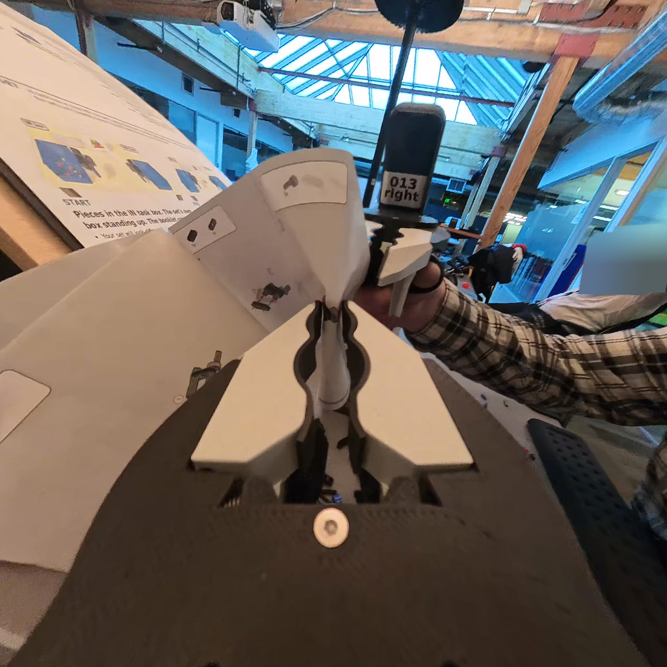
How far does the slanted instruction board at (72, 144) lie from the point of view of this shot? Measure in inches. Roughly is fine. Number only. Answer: 7
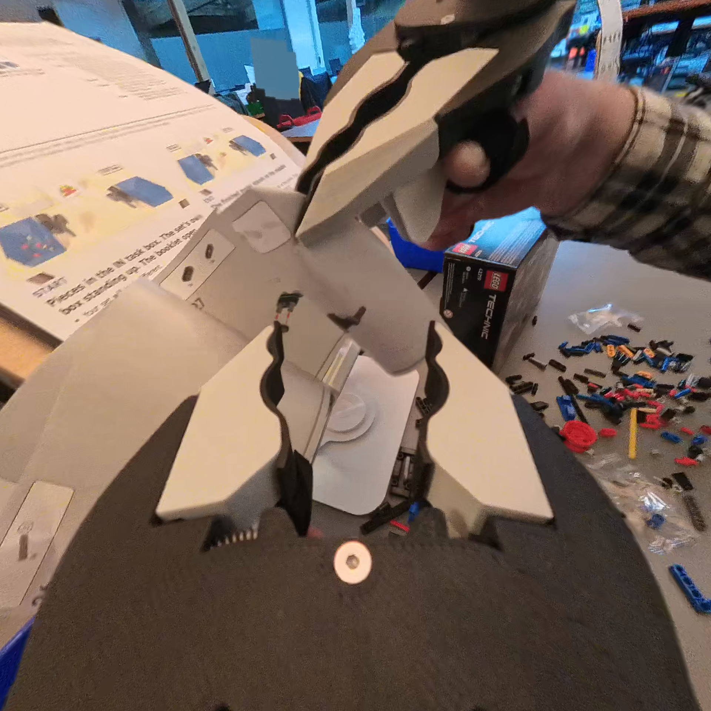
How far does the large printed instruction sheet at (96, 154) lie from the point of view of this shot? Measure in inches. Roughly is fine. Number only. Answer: 8
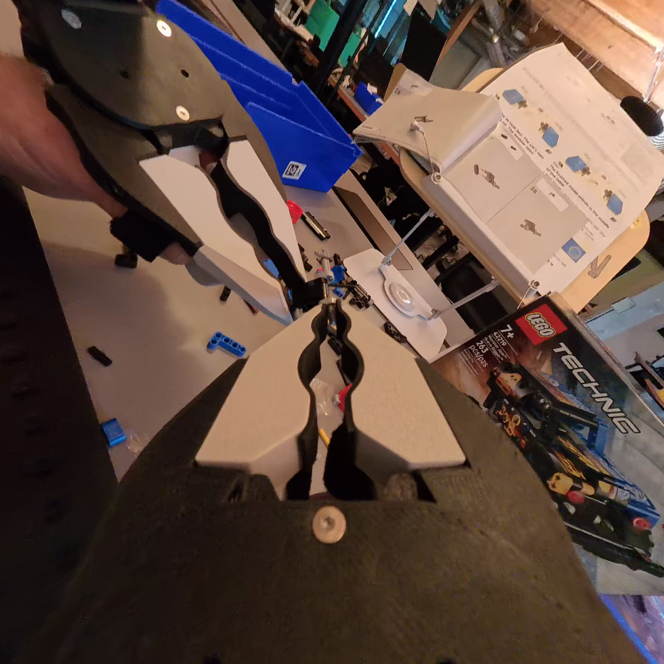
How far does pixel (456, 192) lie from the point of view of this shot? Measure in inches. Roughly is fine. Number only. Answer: 14
